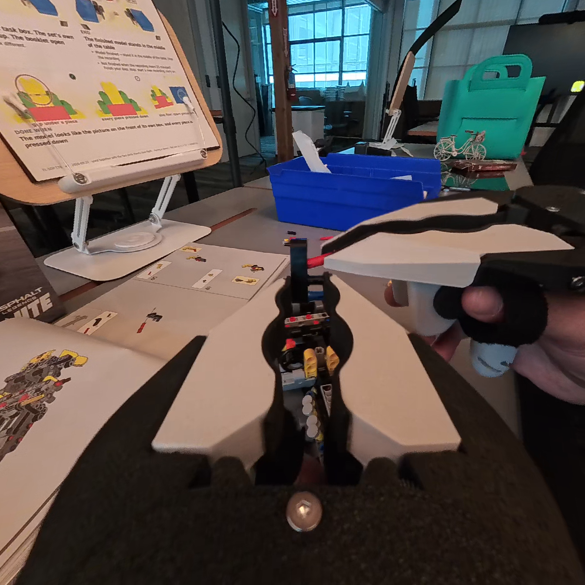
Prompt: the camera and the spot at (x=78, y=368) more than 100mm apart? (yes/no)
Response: yes

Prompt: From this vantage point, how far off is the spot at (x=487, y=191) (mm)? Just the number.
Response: 174

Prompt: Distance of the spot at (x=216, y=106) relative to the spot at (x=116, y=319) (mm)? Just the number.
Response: 5379

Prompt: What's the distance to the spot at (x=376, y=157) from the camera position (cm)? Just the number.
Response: 64.8

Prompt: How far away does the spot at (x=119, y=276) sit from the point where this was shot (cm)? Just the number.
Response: 43.8

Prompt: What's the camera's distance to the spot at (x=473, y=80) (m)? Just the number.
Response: 1.059

